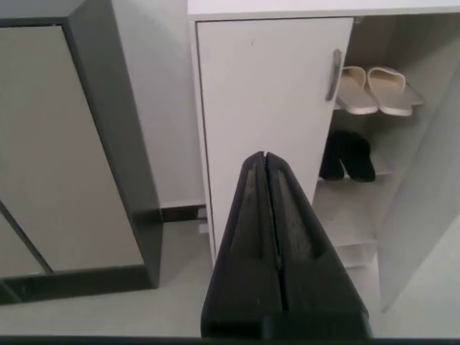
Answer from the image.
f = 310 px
Input: Pushed sideways the short way to the frame's border, which border does the small metal handle at x=337, y=62 hit, right or left?
Output: right
Input: If the photo is cropped starting at the lower edge, would the small metal handle at x=337, y=62 be removed before the black slipper at x=354, y=149?
Output: no
